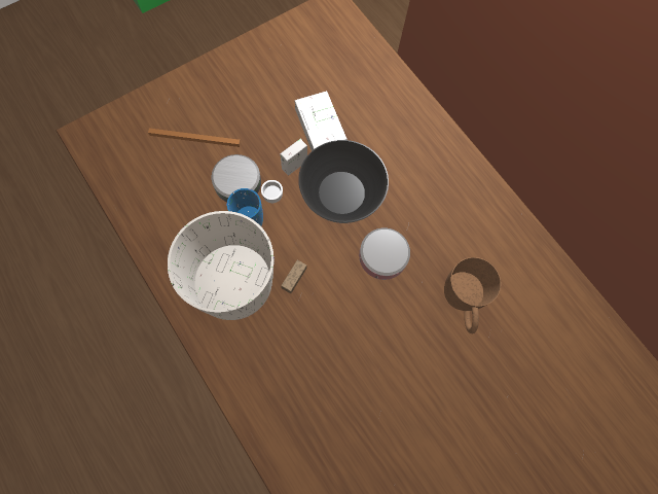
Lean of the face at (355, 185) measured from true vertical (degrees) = 89°
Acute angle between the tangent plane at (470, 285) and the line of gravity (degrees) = 90°
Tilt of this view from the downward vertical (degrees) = 18°
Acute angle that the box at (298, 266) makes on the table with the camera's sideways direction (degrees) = 60°
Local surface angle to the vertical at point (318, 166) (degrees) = 38°
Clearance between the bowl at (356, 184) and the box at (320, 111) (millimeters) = 15 millimeters
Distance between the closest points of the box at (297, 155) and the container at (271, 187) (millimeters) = 26 millimeters
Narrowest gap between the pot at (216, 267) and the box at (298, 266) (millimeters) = 15 millimeters
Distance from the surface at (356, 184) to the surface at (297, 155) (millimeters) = 120 millimeters
